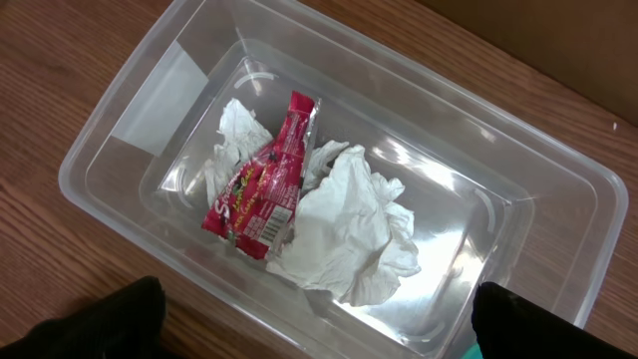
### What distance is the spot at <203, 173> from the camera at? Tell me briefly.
Its depth is about 0.301 m.

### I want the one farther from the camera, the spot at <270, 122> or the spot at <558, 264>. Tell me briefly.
The spot at <270, 122> sits farther back.

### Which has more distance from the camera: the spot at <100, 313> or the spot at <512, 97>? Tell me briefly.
The spot at <512, 97> is more distant.

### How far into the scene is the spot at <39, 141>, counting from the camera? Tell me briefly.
About 0.308 m from the camera.

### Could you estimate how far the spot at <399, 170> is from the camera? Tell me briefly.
I'd estimate 0.303 m.

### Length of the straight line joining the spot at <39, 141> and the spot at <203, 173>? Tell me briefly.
0.165 m or so.

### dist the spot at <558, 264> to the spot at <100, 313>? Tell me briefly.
I get 0.257 m.

